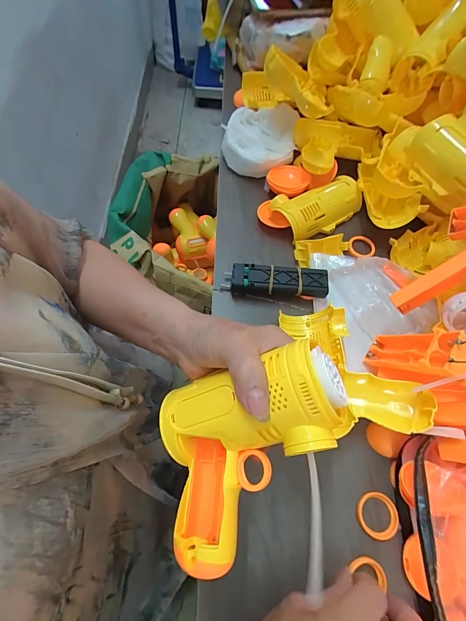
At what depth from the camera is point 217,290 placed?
14.02 inches

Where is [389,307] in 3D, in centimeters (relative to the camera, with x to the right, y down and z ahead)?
(18.0, -0.4, 34.5)

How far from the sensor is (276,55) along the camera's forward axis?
0.388 m

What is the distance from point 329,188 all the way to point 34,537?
1.454 ft

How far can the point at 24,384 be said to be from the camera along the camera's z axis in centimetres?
15.9

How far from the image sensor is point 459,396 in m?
0.253

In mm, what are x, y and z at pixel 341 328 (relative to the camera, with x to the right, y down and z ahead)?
(113, 18, 315)

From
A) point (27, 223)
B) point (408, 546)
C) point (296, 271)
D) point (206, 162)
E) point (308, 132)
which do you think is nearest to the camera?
point (27, 223)

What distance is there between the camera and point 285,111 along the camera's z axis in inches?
18.17

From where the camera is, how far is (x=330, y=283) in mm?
367

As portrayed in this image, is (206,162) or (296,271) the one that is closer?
(296,271)

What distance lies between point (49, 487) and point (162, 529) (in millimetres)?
210

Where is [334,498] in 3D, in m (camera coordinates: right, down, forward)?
(0.092, 0.171, 0.273)

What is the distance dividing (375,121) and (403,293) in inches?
11.20

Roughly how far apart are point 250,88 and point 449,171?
1.091ft

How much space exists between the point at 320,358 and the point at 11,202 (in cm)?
23.8

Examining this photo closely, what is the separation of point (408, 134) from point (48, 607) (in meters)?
0.544

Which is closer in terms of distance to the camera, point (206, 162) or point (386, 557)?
point (386, 557)

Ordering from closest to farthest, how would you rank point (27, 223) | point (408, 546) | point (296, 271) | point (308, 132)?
point (27, 223), point (408, 546), point (296, 271), point (308, 132)

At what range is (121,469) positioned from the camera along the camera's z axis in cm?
24.2

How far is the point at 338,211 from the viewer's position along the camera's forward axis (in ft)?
1.311

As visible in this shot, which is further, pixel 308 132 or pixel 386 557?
pixel 308 132

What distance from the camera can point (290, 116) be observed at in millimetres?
454
